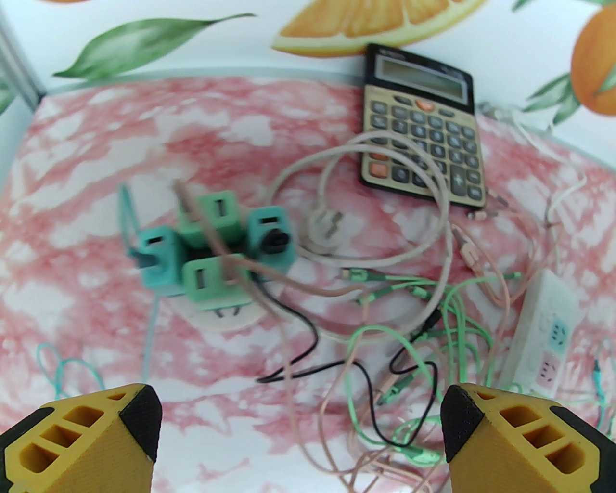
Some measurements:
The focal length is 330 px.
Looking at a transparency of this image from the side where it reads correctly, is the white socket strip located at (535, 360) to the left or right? Right.
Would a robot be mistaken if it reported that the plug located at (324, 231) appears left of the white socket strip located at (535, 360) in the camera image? No.
